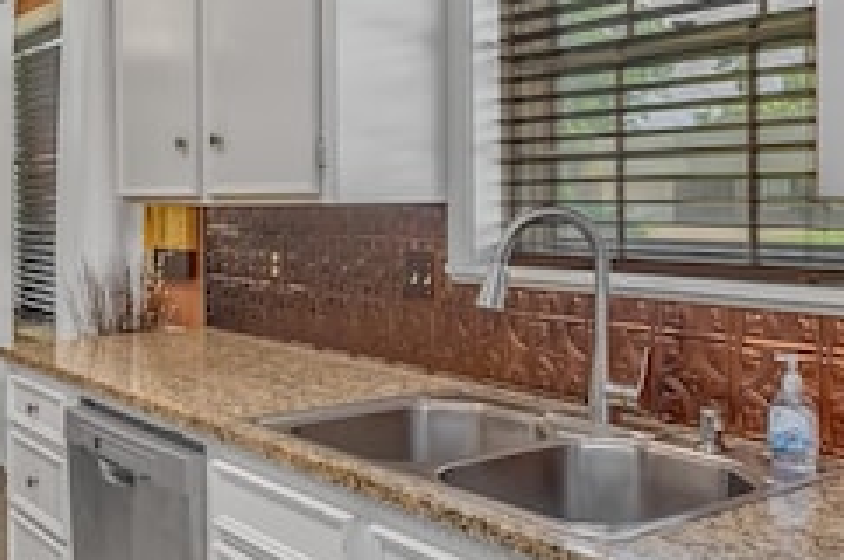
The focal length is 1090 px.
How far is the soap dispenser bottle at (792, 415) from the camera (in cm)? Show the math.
Endpoints: (793, 352), (792, 478)
Physical size ≈ 17.9 cm
Size in the image = √((793 − 792)² + (478 − 352)²) = 126 px
Depth = focal length × physical size / size in the image = 1090 × 17.9 / 126 = 154.8 cm
